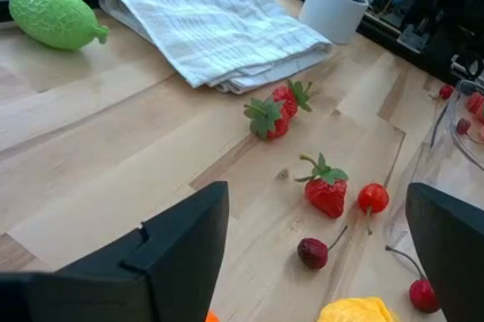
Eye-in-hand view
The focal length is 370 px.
**Question:** If a caption for this image read 'the yellow fruit at <354, 316> is on the left, the lime-green fruit at <50, 14> is on the right', would the caption contain an error?
**Answer:** yes

**Question:** Counting objects from the left edge of the photo, would the lime-green fruit at <50, 14> be counted before the yellow fruit at <354, 316>?
**Answer:** yes

